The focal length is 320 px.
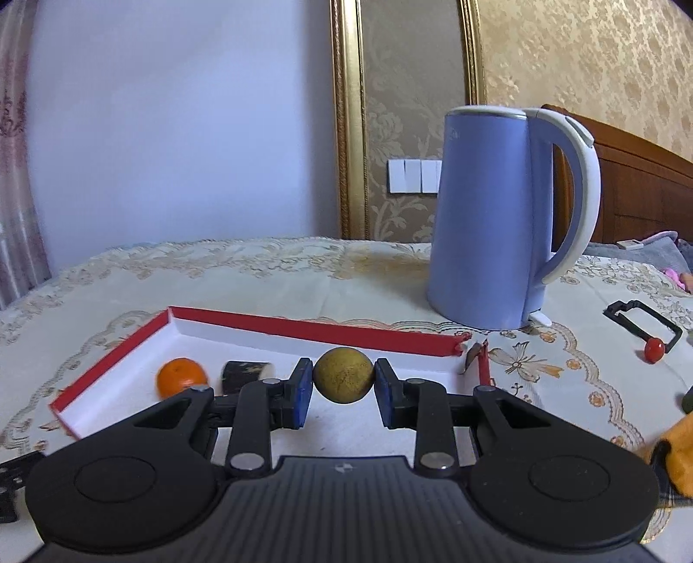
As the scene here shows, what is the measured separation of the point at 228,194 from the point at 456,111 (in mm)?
771

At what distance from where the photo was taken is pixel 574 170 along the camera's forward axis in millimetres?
216

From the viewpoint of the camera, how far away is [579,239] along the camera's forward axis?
231mm

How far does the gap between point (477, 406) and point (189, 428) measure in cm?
7.5

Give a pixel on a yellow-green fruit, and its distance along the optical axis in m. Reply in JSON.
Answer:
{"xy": [344, 374], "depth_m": 0.129}

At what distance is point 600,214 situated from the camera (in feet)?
2.557

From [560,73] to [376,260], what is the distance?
0.954m

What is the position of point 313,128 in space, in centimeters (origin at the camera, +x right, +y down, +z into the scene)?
(-8.2, -45.1, 83.3)

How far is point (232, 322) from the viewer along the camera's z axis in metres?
0.311

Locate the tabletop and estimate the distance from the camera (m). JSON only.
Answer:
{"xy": [259, 277], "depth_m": 0.476}

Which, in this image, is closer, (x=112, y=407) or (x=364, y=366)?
(x=364, y=366)

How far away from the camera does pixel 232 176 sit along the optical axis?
0.876 metres

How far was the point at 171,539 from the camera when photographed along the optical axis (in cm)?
3.3

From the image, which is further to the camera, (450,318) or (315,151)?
(315,151)

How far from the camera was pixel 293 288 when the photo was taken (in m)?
0.440

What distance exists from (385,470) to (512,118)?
31.1 centimetres

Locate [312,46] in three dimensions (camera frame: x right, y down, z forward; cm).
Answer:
(-8.4, -68.3, 72.8)

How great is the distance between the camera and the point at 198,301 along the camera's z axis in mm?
415

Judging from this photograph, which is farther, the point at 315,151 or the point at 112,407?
the point at 315,151
